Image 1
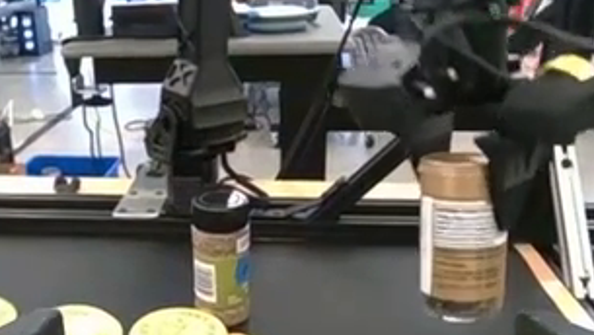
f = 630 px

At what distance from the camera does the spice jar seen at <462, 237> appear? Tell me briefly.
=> Depth: 43.1 centimeters.
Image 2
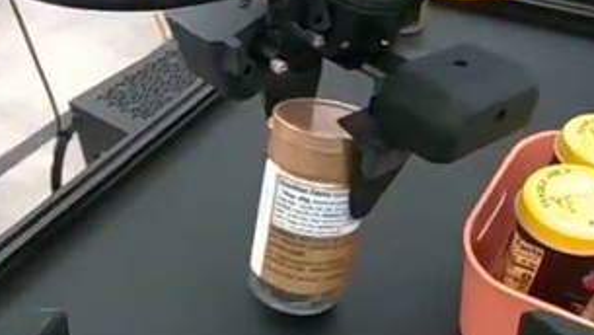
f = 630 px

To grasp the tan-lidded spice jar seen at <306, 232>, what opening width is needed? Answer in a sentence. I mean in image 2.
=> It measures about 4.9 centimeters.
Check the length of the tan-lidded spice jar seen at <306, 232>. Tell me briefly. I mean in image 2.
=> Around 12.5 centimeters long.
